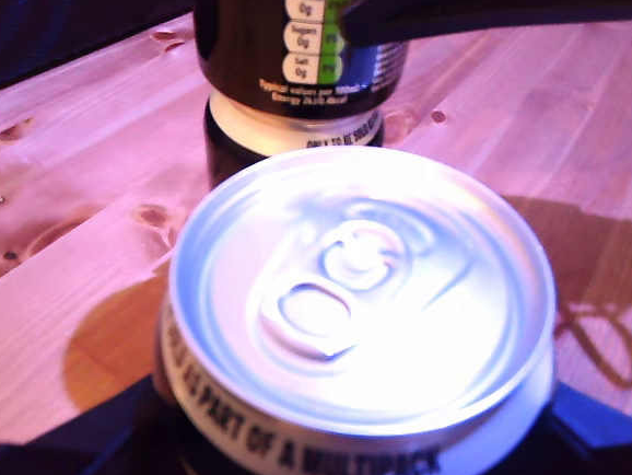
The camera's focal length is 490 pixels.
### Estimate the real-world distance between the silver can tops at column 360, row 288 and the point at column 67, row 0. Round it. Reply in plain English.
Estimated: 0.33 m.

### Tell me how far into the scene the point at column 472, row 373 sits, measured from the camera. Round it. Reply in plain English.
0.08 m or so.

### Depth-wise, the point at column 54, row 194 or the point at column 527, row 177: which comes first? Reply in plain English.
The point at column 54, row 194, it seems.

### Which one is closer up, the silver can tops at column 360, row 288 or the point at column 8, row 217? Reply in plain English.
The closer one is the silver can tops at column 360, row 288.

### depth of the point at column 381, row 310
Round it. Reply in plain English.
It's 0.09 m away.

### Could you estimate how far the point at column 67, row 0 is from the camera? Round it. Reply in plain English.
The point at column 67, row 0 sits about 0.33 m away.

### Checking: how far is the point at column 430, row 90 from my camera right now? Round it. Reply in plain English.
It's about 0.38 m away.

